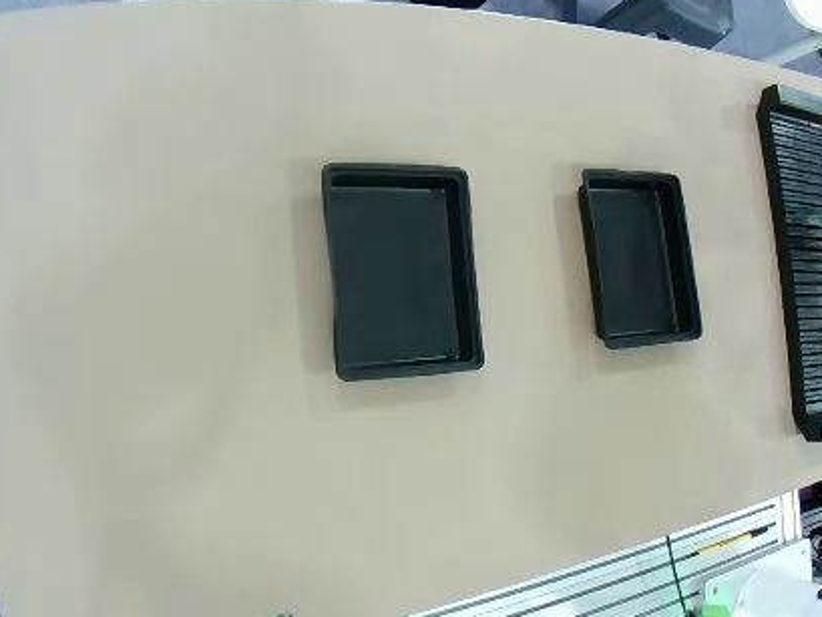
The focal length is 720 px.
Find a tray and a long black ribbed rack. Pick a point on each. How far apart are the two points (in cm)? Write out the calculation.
Tray: pixel (400, 248), depth ≈ 65.3 cm
Long black ribbed rack: pixel (802, 127), depth ≈ 90.8 cm
Gap across the image ≈ 57.7 cm
Depth gap = 90.8 - 65.3 = 25.5 cm
Total distance = √(gap across the image² + depth gap²) = √(57.7² + 25.5²) = 63.1 cm
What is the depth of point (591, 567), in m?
0.909
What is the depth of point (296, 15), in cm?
60.5
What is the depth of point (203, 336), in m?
0.571
